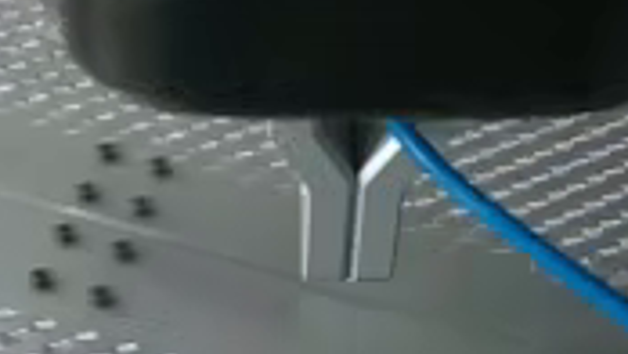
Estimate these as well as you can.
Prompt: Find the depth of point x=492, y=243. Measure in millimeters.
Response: About 578mm from the camera.

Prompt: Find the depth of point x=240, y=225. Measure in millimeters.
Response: About 562mm from the camera.

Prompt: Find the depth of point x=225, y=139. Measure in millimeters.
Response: About 603mm from the camera.

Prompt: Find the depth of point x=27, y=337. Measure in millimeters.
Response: About 500mm from the camera.

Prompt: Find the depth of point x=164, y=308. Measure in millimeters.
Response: About 521mm from the camera.

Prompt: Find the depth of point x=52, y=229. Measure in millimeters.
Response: About 544mm from the camera.

